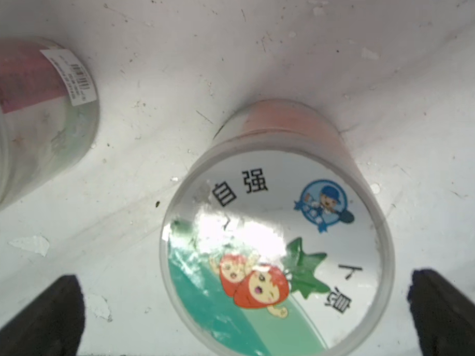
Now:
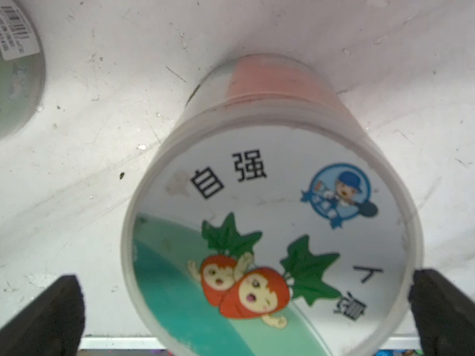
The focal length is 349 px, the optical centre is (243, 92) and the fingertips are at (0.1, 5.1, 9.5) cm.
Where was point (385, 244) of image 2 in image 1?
[362, 246]
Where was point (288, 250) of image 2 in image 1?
[286, 249]
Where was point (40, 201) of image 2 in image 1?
[89, 226]
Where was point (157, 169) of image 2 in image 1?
[187, 182]
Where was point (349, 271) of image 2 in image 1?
[335, 269]
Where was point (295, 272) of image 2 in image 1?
[292, 268]
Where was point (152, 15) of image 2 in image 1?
[185, 69]
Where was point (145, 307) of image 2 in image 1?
[176, 296]
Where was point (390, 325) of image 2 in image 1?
[373, 319]
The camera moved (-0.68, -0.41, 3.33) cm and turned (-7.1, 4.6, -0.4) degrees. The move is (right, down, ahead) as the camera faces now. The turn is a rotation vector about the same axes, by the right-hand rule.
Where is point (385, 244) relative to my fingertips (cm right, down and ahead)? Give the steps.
Match in image 1: (362, 246)
Lens distortion: small
Corrected for the turn = (362, 246) rotated by (7.1, -4.6, 0.4) degrees = (326, 195)
Disparity in x = 326 − 385 = -59 px
Pixels from centre = 326 − 243 = 83 px
Depth = (focal length × move right − pixels from centre × move ahead) ÷ disparity = (349 × (-0.68) − 83 × 3.33) ÷ (-59) = (-237.32 − 276.39) ÷ (-59) = -513.71 ÷ (-59) = 8.7 cm
Right of the camera ≈ 3.5 cm
Down from the camera ≈ 3.5 cm
Offset = (right, down, depth) − fingertips = (3.5, 3.5, 8.7) − (0.1, 5.1, 9.5) = (3.4, -1.6, -0.8) cm
Between the fingers? maybe
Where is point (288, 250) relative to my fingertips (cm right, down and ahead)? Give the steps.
Match in image 1: (286, 249)
Lens distortion: small
Corrected for the turn = (286, 249) rotated by (7.1, -4.6, 0.4) degrees = (256, 199)
Disparity in y = 199 − 250 = -51 px
Pixels from centre = 199 − 92 = 107 px
Depth = (focal length × move down − pixels from centre × move ahead) ÷ disparity = (349 × (-0.41) − 107 × 3.33) ÷ (-51) = (-143.09 − 356.31) ÷ (-51) = -499.4 ÷ (-51) = 9.8 cm
Right of the camera ≈ 1.3 cm
Down from the camera ≈ 4.1 cm
Offset = (right, down, depth) − fingertips = (1.3, 4.1, 9.8) − (0.1, 5.1, 9.5) = (1.2, -1.0, 0.3) cm
Between the fingers? maybe
